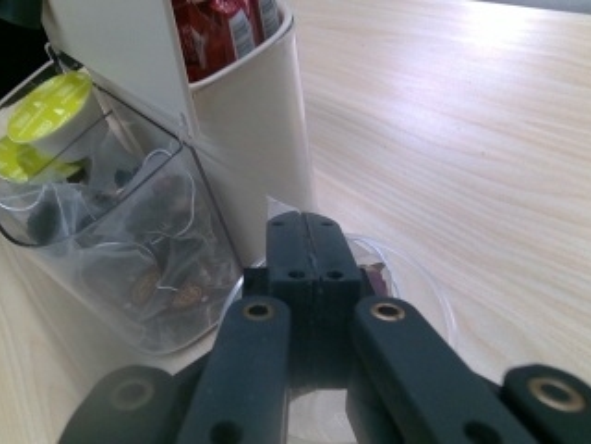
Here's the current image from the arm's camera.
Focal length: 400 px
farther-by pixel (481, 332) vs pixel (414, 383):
6.0 in
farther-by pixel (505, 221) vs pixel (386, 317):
7.1 in
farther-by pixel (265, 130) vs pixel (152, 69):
1.4 in
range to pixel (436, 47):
15.8 in
